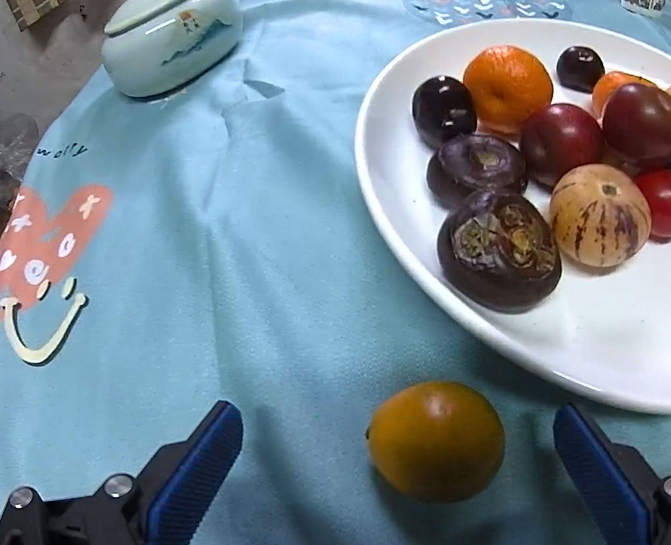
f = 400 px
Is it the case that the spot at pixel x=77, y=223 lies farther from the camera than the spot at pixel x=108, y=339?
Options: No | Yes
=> Yes
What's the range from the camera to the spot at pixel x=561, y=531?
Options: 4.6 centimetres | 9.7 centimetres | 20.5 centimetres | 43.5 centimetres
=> 9.7 centimetres
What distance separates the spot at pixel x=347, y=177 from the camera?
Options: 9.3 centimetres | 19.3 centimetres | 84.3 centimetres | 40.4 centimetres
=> 19.3 centimetres
